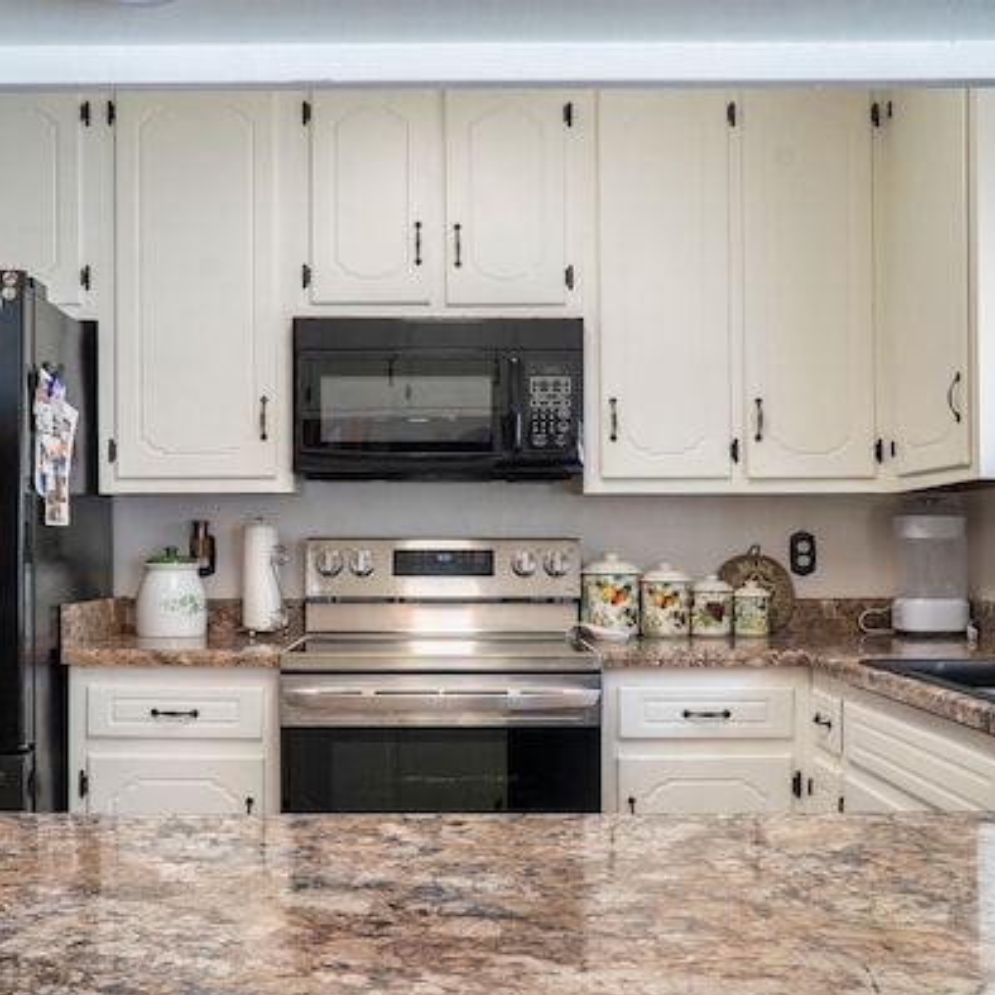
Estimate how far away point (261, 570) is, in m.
3.002
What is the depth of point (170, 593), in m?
2.924
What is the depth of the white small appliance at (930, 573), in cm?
296.3
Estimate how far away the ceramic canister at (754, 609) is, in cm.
300.8
